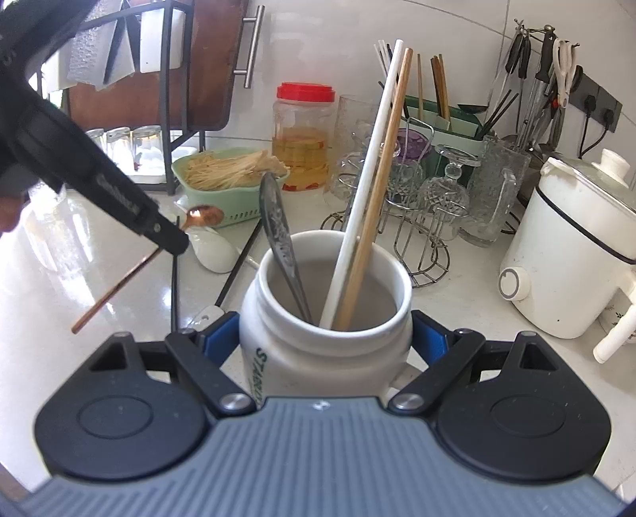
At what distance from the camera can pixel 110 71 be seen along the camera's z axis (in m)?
0.306

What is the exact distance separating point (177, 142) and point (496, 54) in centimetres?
58.5

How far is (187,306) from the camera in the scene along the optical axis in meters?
0.247

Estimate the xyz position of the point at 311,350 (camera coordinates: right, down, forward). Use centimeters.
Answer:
(-0.3, 3.2, 8.7)

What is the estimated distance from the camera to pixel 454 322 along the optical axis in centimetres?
27.4

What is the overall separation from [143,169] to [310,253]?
0.442m

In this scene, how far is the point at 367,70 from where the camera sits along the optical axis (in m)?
0.440

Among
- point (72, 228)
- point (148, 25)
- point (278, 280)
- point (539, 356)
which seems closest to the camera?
point (539, 356)

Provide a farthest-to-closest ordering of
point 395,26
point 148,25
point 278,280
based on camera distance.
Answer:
point 395,26, point 148,25, point 278,280

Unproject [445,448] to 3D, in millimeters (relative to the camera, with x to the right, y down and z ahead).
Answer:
(23, 38, 42)

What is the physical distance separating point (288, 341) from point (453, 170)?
0.314 metres

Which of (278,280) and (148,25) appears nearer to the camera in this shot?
(278,280)

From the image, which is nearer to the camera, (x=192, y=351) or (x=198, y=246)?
(x=192, y=351)

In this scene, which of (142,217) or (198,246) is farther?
(198,246)

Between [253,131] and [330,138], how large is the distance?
16.2 centimetres

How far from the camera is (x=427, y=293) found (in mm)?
307

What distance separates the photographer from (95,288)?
23.8 cm

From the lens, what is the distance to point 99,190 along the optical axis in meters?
0.094

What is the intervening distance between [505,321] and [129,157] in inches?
24.14

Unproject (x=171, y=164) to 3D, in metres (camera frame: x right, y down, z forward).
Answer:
(-0.202, -0.109, 0.347)

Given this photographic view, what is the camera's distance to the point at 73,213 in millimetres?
332

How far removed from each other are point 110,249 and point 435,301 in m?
0.381

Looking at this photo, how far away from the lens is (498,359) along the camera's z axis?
0.079 meters
